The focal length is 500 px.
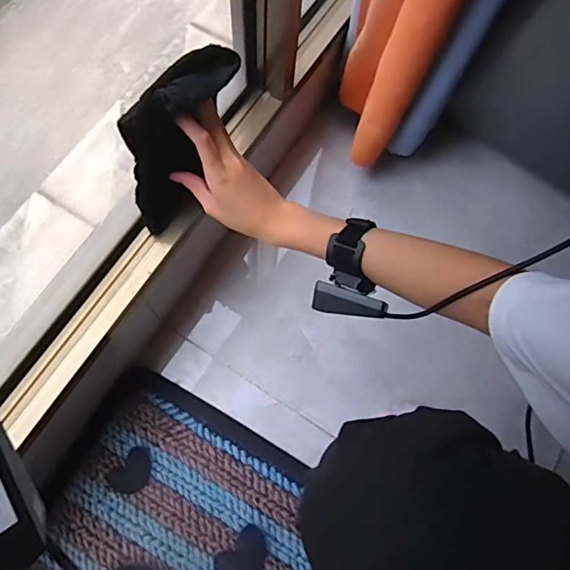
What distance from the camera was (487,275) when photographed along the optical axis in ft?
1.326

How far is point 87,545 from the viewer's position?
60.2 centimetres

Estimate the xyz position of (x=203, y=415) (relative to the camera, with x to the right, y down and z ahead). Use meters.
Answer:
(-0.104, 0.164, 0.646)

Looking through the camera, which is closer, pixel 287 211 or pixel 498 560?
pixel 498 560

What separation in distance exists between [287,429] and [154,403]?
6.71 inches

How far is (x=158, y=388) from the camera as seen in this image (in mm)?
647

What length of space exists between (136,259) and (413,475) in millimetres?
351

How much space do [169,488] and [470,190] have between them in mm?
590

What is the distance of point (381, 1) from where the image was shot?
55.9cm

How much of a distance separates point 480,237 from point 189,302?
0.445m

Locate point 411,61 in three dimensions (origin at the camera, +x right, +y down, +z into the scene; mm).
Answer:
(136, -240, 527)

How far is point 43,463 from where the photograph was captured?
60.9 centimetres

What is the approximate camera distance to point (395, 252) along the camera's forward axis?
44.2cm

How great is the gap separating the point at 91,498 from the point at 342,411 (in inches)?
12.61

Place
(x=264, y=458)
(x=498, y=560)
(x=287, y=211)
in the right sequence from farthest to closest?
(x=264, y=458)
(x=287, y=211)
(x=498, y=560)

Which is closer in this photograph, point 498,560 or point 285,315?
point 498,560

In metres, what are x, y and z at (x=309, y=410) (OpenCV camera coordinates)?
(0.031, 0.160, 0.653)

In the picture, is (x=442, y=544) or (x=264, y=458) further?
(x=264, y=458)

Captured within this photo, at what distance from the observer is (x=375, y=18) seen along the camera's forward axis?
1.901 feet

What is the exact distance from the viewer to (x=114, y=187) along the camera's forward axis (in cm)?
55.9

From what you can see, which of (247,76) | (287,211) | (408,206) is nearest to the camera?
(287,211)

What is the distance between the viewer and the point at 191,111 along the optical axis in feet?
1.461

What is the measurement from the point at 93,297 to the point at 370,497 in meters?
0.350
